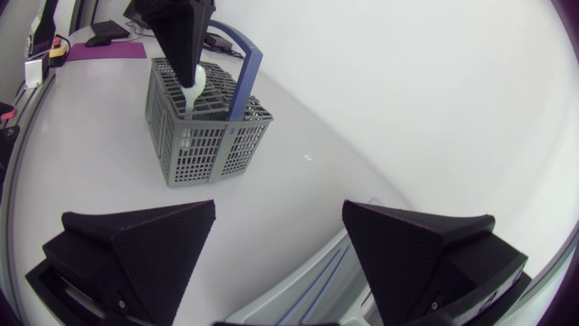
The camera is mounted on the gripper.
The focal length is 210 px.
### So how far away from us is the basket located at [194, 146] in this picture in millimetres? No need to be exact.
roughly 240 millimeters

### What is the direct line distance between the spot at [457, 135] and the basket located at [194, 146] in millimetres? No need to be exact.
roughly 676 millimeters

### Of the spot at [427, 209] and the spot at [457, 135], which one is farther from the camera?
the spot at [427, 209]

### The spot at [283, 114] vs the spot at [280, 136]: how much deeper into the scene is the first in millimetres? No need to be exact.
roughly 130 millimeters

